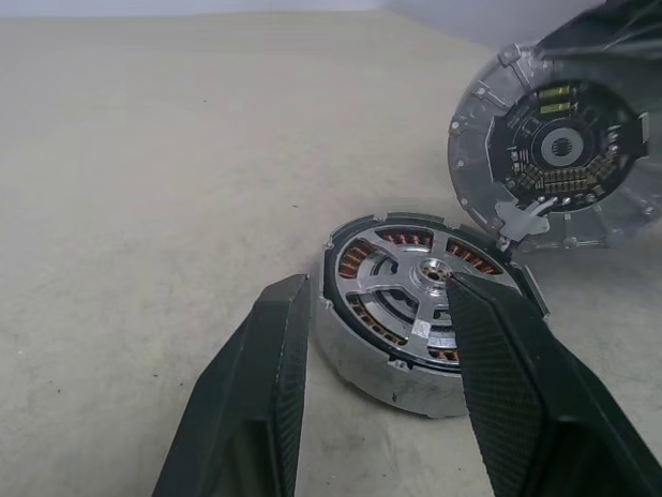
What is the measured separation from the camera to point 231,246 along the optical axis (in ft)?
0.64

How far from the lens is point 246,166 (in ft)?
0.83

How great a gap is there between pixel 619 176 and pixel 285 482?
0.15m

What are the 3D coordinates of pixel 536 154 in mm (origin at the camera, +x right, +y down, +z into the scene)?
(77, -35, 158)

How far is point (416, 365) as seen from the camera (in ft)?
0.40

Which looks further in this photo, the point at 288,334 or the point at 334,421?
the point at 334,421

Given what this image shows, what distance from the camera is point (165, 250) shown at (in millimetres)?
186

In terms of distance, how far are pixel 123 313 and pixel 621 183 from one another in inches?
7.39

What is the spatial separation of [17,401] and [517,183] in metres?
0.19

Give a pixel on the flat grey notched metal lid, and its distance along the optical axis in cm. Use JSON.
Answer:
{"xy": [557, 152], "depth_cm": 15.5}

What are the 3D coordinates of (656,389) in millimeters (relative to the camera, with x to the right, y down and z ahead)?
(124, 54, 159)

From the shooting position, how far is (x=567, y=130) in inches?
5.96

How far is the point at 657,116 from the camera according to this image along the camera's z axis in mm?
138

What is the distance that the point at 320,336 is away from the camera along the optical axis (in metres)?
0.15

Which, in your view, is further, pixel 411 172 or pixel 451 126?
pixel 411 172

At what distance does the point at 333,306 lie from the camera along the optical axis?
5.49 inches

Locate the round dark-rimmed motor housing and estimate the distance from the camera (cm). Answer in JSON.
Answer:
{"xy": [418, 302], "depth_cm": 14.4}

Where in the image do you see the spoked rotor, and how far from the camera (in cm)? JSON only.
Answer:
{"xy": [423, 279], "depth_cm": 15.4}

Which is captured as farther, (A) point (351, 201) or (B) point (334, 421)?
(A) point (351, 201)
